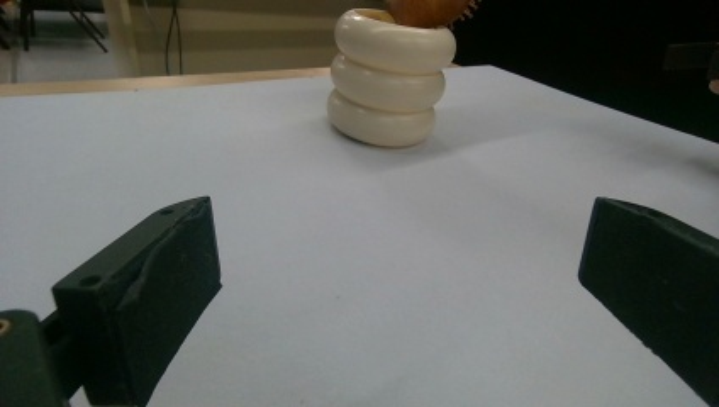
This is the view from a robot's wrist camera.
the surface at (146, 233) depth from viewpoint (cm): 7
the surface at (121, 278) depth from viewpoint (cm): 6
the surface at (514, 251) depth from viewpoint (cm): 23
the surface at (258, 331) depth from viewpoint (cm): 16
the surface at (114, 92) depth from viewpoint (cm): 35
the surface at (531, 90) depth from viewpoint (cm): 57
